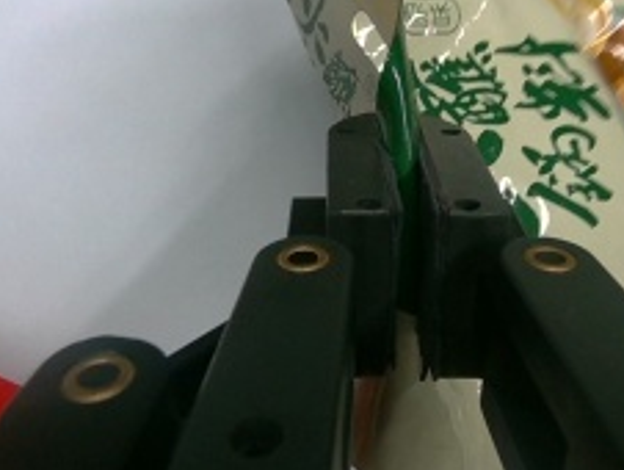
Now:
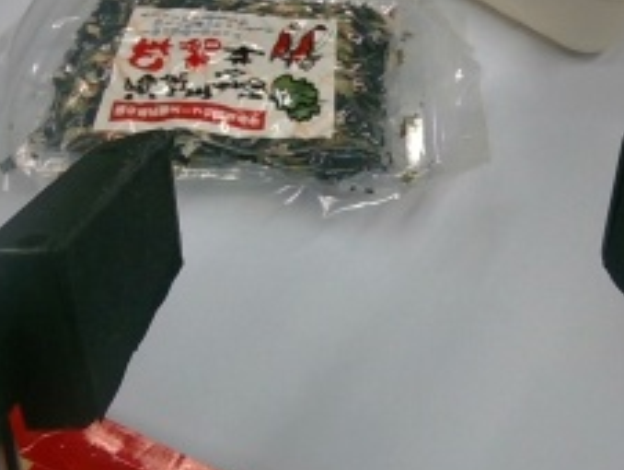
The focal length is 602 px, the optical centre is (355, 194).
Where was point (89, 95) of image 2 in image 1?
out of view
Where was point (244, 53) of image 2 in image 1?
out of view
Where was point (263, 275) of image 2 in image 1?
[90, 7]
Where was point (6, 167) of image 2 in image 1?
out of view
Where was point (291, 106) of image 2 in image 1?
out of view
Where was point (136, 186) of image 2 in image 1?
on the gripper
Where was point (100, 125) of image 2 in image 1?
out of view
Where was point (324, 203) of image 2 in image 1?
out of view
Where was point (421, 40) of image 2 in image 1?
out of view
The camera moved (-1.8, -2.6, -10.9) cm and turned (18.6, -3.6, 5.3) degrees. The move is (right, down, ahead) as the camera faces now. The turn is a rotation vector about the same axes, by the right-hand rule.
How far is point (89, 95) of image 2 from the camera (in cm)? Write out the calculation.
In image 1: out of view, so can't triangulate
Depth ≈ 30.7 cm
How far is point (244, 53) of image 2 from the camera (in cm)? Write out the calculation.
In image 1: out of view, so can't triangulate
Depth ≈ 33.1 cm
